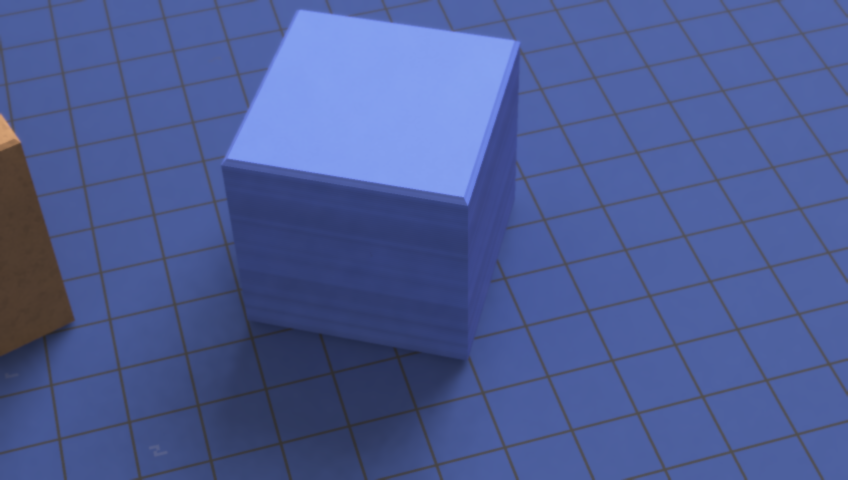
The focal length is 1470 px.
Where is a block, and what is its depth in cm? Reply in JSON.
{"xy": [376, 181], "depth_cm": 28.1}
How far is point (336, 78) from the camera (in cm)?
30.1
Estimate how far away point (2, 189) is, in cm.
28.7
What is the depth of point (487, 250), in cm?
31.3
